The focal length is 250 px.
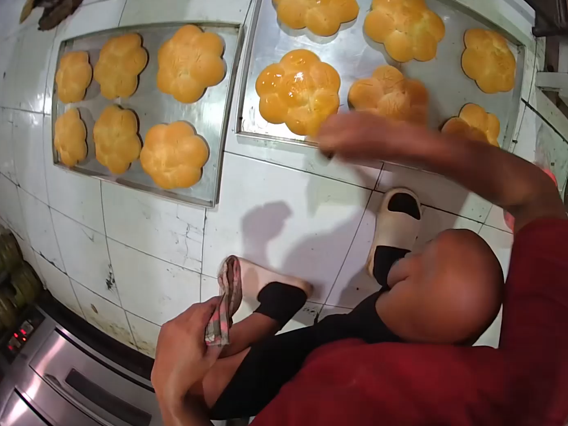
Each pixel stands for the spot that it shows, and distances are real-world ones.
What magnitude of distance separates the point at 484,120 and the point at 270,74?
52.1cm

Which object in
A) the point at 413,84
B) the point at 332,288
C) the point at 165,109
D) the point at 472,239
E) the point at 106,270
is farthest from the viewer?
the point at 106,270

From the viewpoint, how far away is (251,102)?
52.6 cm

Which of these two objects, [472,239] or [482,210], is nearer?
[472,239]

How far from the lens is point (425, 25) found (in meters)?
0.346

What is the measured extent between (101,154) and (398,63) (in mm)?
797

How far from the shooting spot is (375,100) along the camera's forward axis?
45.2 centimetres

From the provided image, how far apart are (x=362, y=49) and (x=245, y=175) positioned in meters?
0.407

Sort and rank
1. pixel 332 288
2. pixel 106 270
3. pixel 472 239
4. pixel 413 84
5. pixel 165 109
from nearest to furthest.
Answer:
pixel 472 239, pixel 413 84, pixel 165 109, pixel 332 288, pixel 106 270

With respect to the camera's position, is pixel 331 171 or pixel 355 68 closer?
pixel 355 68

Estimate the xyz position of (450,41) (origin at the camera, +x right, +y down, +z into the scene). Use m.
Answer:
(0.405, -0.418, 0.408)

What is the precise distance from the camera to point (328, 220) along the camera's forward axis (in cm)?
63.4

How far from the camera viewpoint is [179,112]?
21.60 inches

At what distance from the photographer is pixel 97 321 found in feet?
3.479

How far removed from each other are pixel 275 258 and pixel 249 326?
0.228 metres

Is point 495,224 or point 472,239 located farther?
point 495,224

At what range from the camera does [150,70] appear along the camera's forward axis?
1.645 ft

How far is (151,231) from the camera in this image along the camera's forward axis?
703 millimetres

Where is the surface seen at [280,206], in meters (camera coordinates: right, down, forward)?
(-0.009, -0.015, 0.633)

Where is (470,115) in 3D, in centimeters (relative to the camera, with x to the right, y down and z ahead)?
(44.9, -23.1, 44.8)

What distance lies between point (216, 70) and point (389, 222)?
0.532 meters

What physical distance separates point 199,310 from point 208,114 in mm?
435

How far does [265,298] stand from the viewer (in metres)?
0.642
